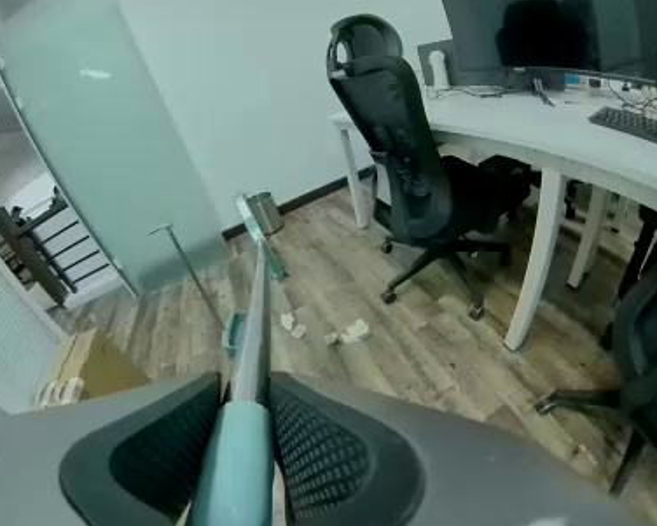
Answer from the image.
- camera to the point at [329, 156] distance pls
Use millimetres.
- 2252 mm.
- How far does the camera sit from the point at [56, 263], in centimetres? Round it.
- 168 cm.
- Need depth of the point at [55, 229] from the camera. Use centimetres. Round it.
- 154 cm.
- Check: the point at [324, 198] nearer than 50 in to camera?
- No.
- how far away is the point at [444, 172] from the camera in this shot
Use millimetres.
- 818 mm.
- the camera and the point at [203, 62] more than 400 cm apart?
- No.
